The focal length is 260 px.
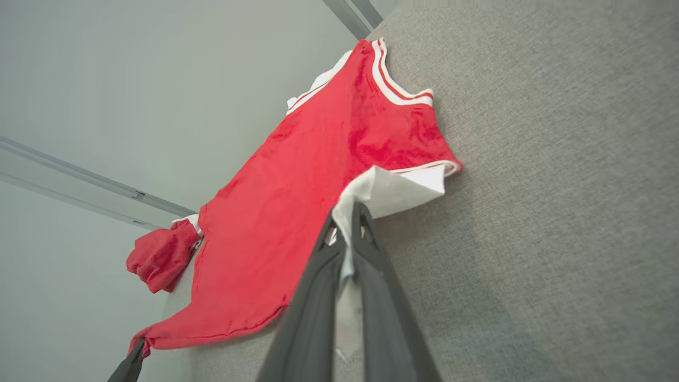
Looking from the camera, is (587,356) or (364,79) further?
(364,79)

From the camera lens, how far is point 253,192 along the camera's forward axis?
39.1 centimetres

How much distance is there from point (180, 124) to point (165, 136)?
8.1 cm

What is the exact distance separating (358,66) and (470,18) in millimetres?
118

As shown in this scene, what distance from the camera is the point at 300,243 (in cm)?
24.8

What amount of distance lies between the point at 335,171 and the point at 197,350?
0.311 metres

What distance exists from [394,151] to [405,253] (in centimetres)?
7.5

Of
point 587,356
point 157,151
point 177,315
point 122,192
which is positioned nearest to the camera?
point 587,356

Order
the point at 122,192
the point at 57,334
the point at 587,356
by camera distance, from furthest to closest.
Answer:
the point at 122,192, the point at 57,334, the point at 587,356

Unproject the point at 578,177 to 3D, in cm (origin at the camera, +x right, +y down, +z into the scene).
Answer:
(11.5, -0.6, 12.2)

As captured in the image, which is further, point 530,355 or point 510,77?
point 510,77

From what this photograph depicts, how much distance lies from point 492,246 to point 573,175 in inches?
2.03

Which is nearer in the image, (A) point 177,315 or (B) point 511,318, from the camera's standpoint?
(B) point 511,318

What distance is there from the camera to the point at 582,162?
124mm

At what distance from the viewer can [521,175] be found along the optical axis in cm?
14.1

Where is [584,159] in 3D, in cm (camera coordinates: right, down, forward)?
(11.9, -1.5, 12.3)

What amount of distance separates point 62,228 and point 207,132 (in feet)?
1.762

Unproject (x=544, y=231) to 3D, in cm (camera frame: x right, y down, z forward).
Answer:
(10.0, 2.0, 12.5)

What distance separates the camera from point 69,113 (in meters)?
0.750

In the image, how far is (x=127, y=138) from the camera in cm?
83.4

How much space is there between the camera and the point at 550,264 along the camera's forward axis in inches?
4.67

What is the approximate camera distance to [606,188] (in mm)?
114

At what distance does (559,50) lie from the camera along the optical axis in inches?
5.99
